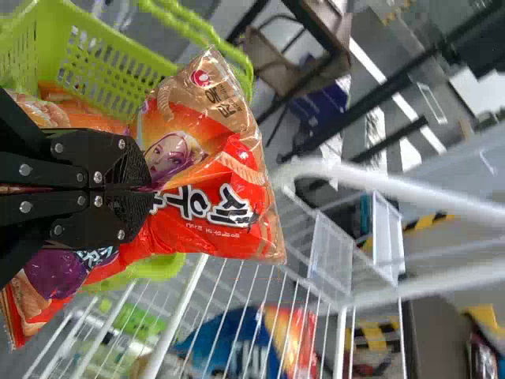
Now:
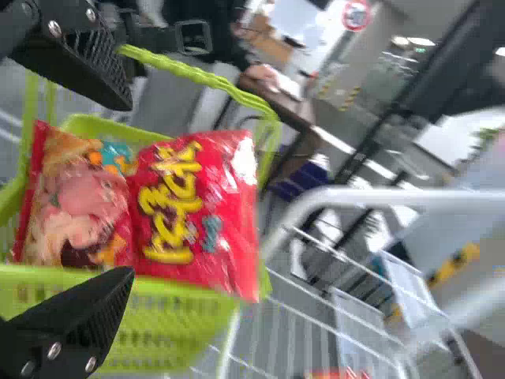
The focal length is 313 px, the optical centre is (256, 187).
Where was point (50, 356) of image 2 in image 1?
on the gripper
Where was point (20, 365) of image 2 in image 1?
on the gripper
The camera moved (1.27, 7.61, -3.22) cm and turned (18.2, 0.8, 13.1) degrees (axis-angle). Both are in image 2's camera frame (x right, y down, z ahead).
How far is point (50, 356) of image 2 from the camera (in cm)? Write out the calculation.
Same point in image 1: it moves with the camera, so can't triangulate
Estimated depth ≈ 9.5 cm
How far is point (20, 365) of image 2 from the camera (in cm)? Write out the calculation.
Same point in image 1: it moves with the camera, so can't triangulate
Estimated depth ≈ 8.4 cm
